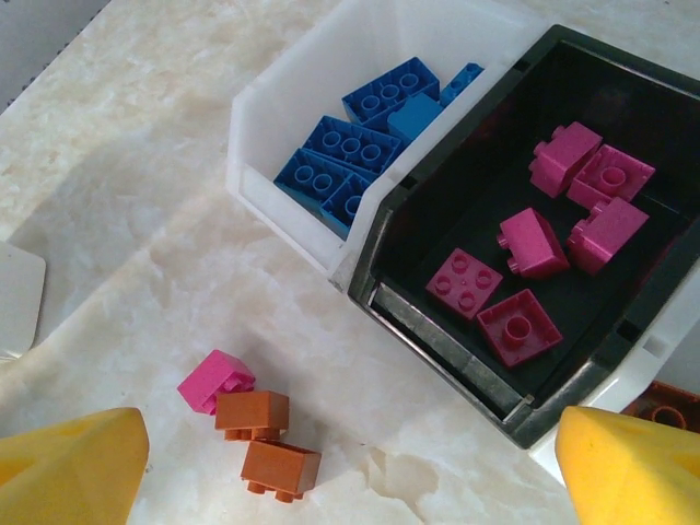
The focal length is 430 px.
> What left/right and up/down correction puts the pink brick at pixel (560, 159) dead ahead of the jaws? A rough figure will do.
Right: 122 mm / up: 21 mm
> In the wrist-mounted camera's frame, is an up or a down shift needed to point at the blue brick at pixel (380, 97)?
Up
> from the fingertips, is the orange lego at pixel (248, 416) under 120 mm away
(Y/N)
N
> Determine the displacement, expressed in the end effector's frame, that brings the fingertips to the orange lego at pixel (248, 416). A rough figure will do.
Left: 55 mm / down: 100 mm / forward: 105 mm
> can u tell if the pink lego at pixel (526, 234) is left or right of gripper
Right
